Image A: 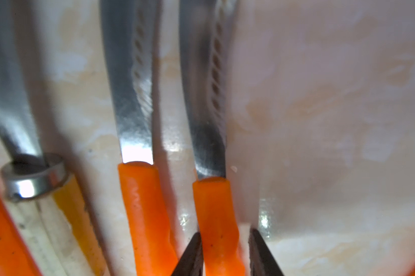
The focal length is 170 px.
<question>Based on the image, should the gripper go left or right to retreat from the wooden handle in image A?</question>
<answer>right</answer>
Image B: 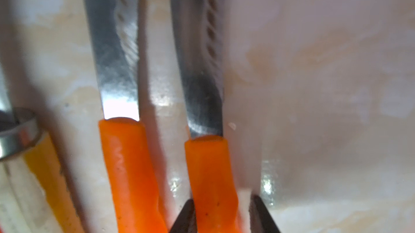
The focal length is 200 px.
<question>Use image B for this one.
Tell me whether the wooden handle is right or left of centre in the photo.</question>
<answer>left</answer>
